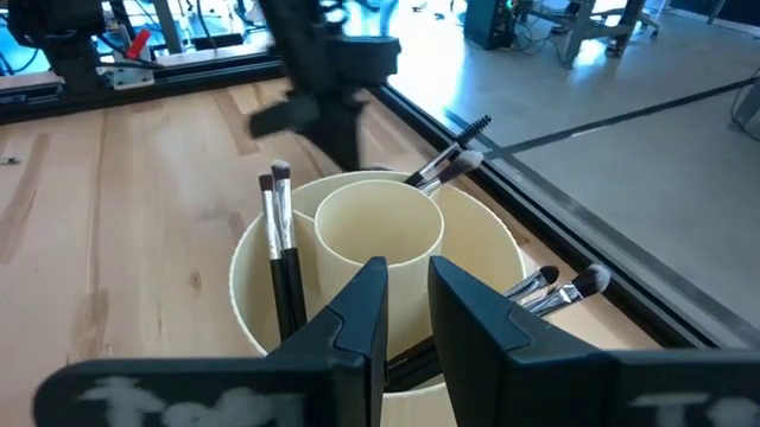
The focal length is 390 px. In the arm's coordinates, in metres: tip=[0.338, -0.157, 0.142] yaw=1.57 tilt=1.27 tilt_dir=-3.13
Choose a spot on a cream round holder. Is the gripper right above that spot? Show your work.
Cream round holder: at (479, 247)
Where the gripper would land: (407, 397)
Error right in the image ≈ 0.047 m
Error up in the image ≈ 0.093 m
Image right, in the arm's axes = (cos(yaw), sin(yaw)) = (cos(1.57), sin(1.57)) = (0.001, 1.000)
Image up, in the arm's axes = (-sin(yaw), cos(yaw)) = (-1.000, 0.001)
Move = error right × image right + error up × image up = 0.047 × (0.001, 1.000) + 0.093 × (-1.000, 0.001) = (-0.093, 0.047) m
Target = tip + move = (0.338, -0.157) + (-0.093, 0.047) = (0.245, -0.110) m
Length of the move = √((-0.093)² + 0.047²) = 0.104 m
Lined up (within 0.02 m)? 0.104 ≥ 0.02, so no
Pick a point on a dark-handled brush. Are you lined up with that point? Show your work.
Dark-handled brush: at (297, 294)
Where the gripper would land: (407, 397)
Error right in the image ≈ -0.055 m
Error up in the image ≈ 0.057 m
Image right, in the arm's axes = (cos(yaw), sin(yaw)) = (cos(1.57), sin(1.57)) = (0.001, 1.000)
Image up, in the arm's axes = (-sin(yaw), cos(yaw)) = (-1.000, 0.001)
Move = error right × image right + error up × image up = -0.055 × (0.001, 1.000) + 0.057 × (-1.000, 0.001) = (-0.057, -0.055) m
Target = tip + move = (0.338, -0.157) + (-0.057, -0.055) = (0.281, -0.212) m
Length of the move = √((-0.057)² + (-0.055)²) = 0.079 m
Lined up (within 0.02 m)? 0.079 ≥ 0.02, so no
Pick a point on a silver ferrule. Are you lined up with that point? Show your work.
Silver ferrule: at (283, 183)
Where the gripper would land: (407, 397)
Error right in the image ≈ -0.068 m
Error up in the image ≈ 0.112 m
Image right, in the arm's axes = (cos(yaw), sin(yaw)) = (cos(1.57), sin(1.57)) = (0.001, 1.000)
Image up, in the arm's axes = (-sin(yaw), cos(yaw)) = (-1.000, 0.001)
Move = error right × image right + error up × image up = -0.068 × (0.001, 1.000) + 0.112 × (-1.000, 0.001) = (-0.112, -0.068) m
Target = tip + move = (0.338, -0.157) + (-0.112, -0.068) = (0.226, -0.225) m
Length of the move = √((-0.112)² + (-0.068)²) = 0.131 m
Lined up (within 0.02 m)? 0.131 ≥ 0.02, so no
